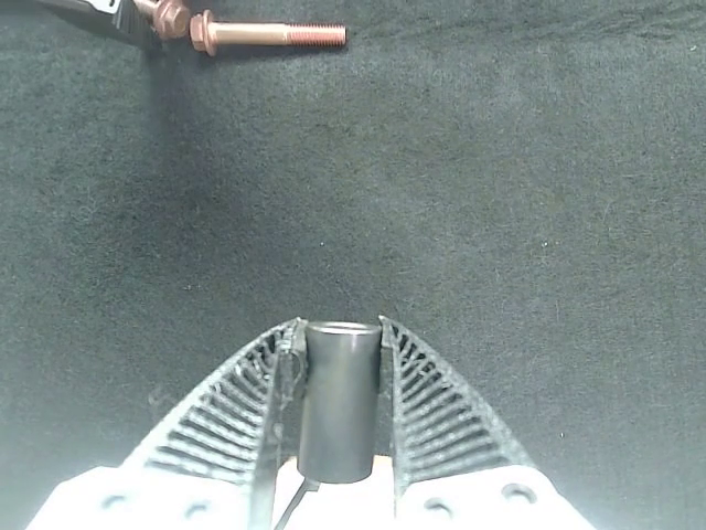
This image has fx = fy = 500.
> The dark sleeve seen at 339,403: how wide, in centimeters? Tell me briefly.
The dark sleeve seen at 339,403 has a width of 1.8 centimeters.
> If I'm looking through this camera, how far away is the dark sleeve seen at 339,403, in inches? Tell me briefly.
The camera sees the dark sleeve seen at 339,403 at a depth of 4.8 inches.
